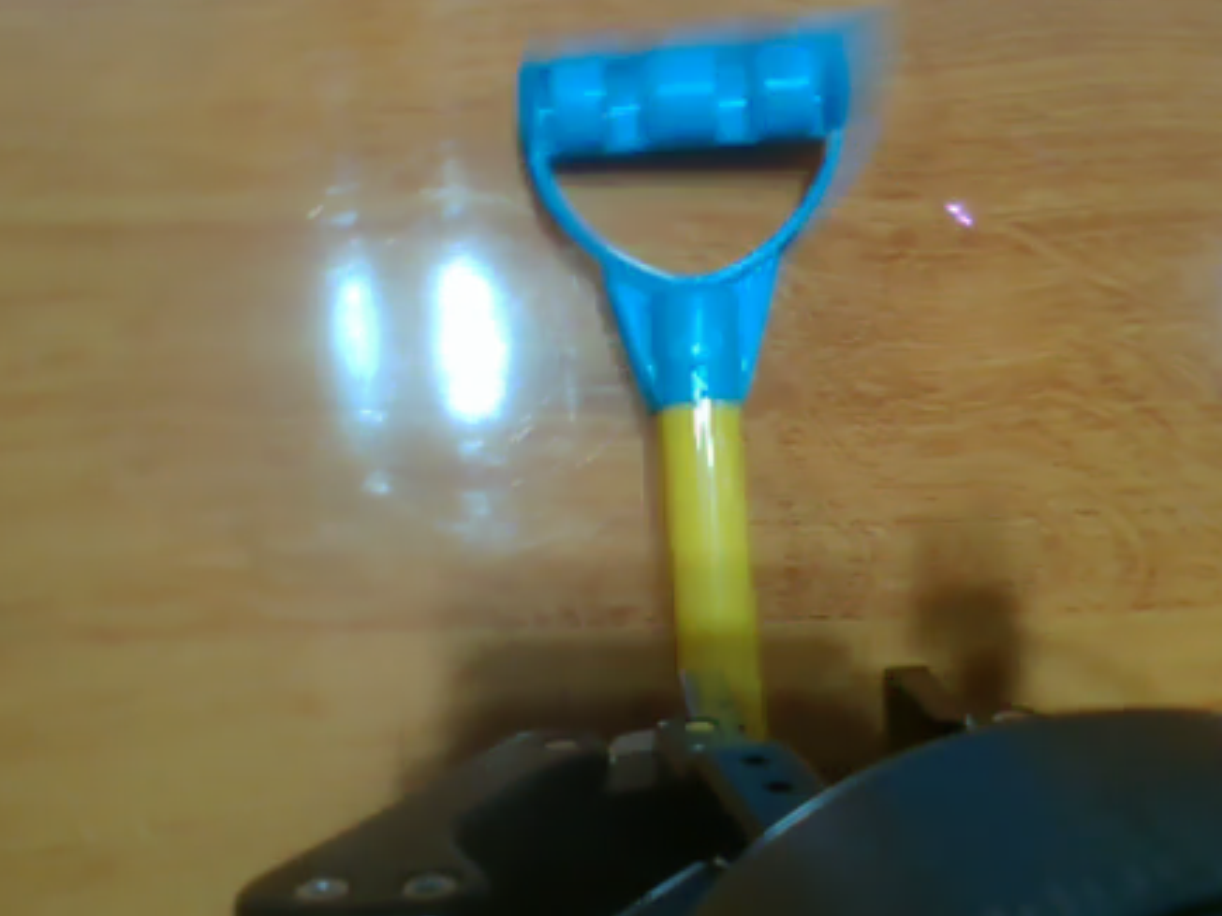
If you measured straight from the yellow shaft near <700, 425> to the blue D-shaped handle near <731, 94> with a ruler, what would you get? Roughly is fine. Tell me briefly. roughly 8 cm
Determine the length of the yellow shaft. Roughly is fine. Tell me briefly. Probably 7 cm.
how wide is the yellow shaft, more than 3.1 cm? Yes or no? no
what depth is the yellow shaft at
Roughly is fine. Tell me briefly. Approximately 30 cm.
